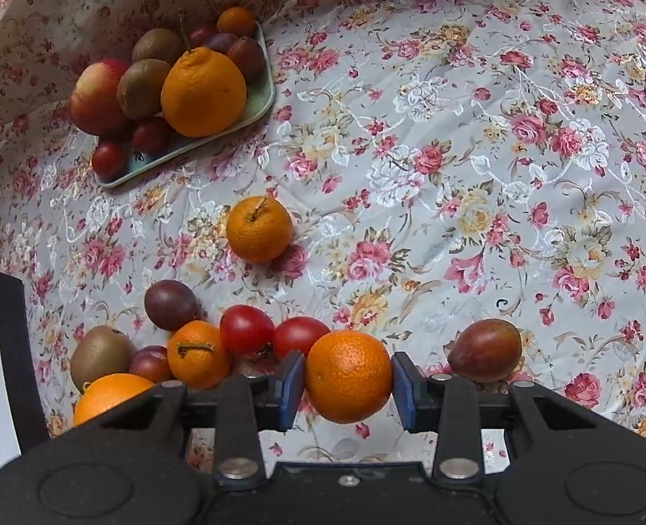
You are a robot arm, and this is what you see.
the point at column 441, row 335 to the point at column 287, row 177 straight line (cm): 14.8
farther from viewpoint the point at column 510, row 141 vs the point at column 541, row 380: point at column 510, row 141
range the point at column 295, row 428 to the point at column 617, row 219 (cm): 25.5
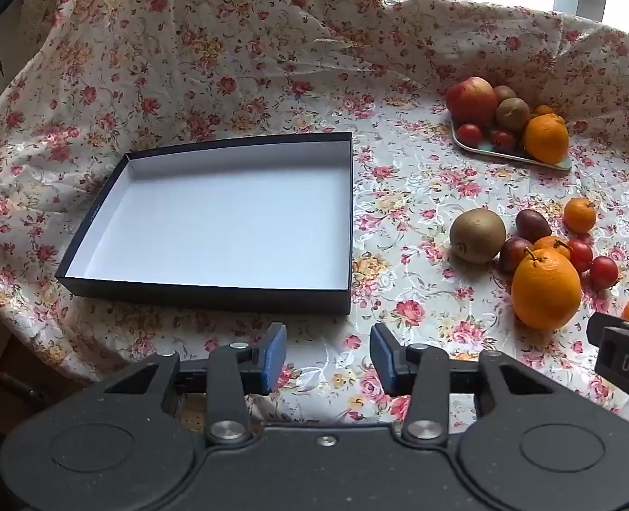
the point at column 359, row 455 to the point at column 327, row 78 straight line (cm): 50.4
farther from viewpoint the point at column 239, row 509 vs the point at column 115, row 255: point at column 115, row 255
range the point at column 336, row 236 to the point at column 490, row 11 (cm): 44.1
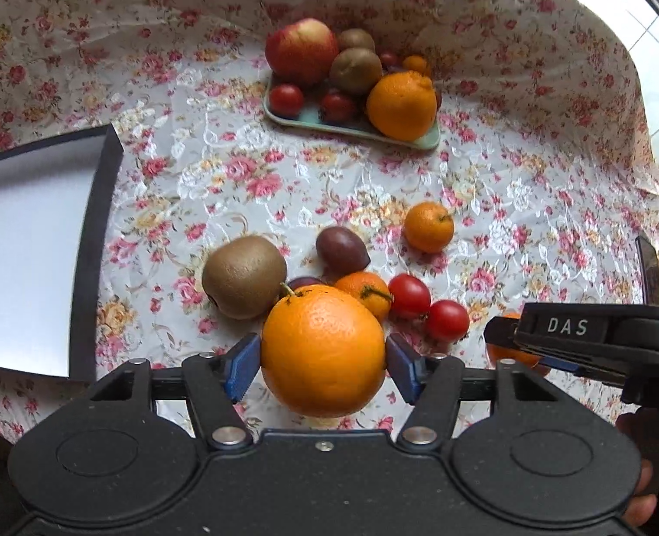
the point at column 305, row 358 to the point at column 283, row 395 straight line (cm): 2.2
farther from viewpoint the point at column 449, row 377 vs the point at column 283, row 395: point at column 283, row 395
range the point at column 346, row 174 to the point at column 298, row 30 (cm): 15.1
